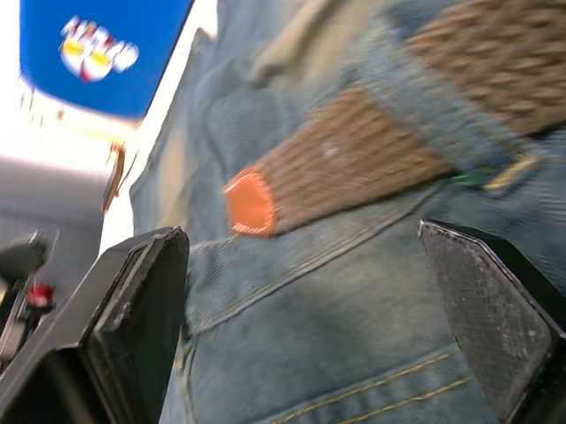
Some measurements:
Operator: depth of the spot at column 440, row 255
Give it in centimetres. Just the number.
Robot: 9.0
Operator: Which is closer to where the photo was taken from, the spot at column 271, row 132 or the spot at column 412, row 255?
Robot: spot at column 412, row 255
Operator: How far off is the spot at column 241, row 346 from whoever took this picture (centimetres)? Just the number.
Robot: 19.9
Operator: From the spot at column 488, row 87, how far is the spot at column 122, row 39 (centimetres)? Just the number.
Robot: 58.7
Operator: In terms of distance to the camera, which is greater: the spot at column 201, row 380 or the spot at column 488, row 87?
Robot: spot at column 201, row 380
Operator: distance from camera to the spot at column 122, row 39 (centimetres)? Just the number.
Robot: 53.9
